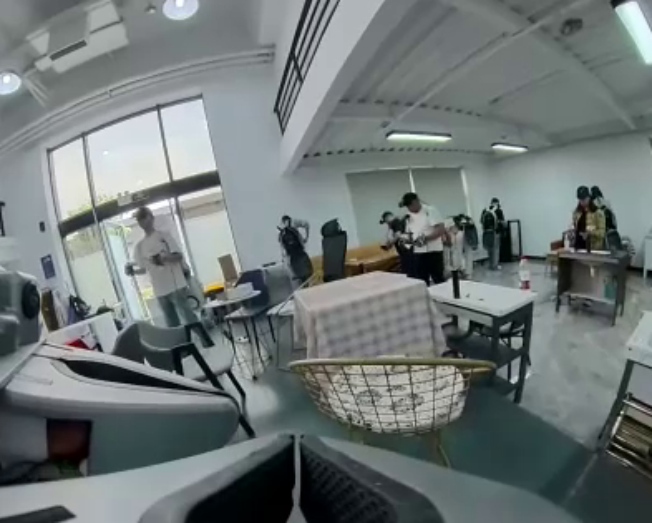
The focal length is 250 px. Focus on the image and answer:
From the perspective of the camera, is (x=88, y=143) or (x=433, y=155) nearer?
(x=88, y=143)

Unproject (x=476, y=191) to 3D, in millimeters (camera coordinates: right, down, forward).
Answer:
(3719, -1814, 5885)

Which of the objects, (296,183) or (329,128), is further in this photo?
(296,183)

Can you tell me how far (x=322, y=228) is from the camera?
108.83 inches

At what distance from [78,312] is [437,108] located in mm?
6864

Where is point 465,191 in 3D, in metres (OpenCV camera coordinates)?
(3.411, -1.788, 5.919)

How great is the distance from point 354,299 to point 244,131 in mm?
4525

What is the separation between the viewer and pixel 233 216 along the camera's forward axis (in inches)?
175.48

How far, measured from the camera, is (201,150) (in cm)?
447.2

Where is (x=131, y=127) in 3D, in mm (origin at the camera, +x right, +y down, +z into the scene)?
(-3692, -2872, 3973)

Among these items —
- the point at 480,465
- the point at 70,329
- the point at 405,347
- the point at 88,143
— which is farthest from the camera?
the point at 88,143

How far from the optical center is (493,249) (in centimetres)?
538.3

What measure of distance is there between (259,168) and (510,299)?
14.557 ft

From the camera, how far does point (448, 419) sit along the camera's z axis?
51.7 centimetres

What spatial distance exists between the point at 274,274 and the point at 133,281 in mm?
2880

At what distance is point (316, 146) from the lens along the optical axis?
440.2 centimetres

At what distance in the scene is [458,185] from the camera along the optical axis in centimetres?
593.3

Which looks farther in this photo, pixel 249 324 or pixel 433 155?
pixel 433 155

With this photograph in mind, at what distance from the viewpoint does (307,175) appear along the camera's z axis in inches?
190.95

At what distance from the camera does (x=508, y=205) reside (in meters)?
5.634

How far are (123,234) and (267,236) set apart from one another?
292.1cm

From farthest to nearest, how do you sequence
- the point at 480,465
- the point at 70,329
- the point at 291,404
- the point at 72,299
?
the point at 72,299 → the point at 70,329 → the point at 291,404 → the point at 480,465

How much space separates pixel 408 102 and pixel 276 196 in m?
2.691
